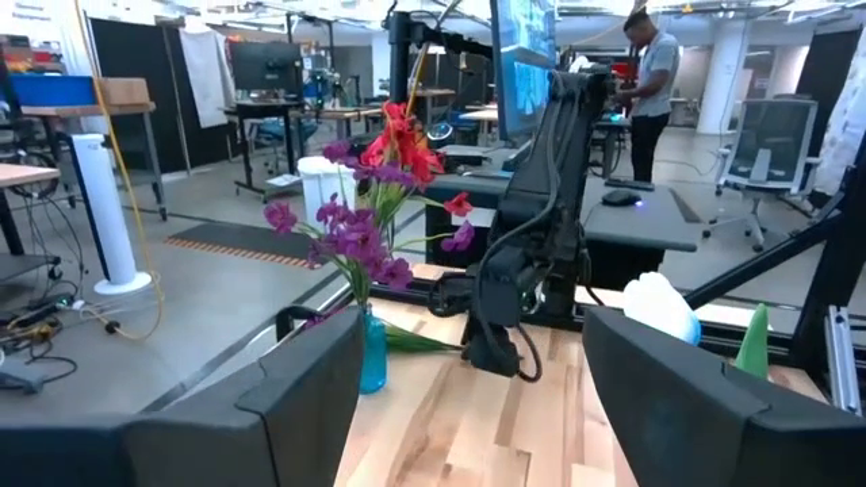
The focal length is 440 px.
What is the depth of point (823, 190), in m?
3.59
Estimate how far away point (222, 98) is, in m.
5.35
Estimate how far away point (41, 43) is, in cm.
339.4
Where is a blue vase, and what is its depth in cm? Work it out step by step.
Position in the image: (374, 369)
Opposite edges: (373, 315), (373, 391)
Size in the image = 391 - 315 = 76 px
True size ≈ 10.2 cm
Distance = focal length * true size / size in the image = 440 * 10.2 / 76 = 59.1 cm
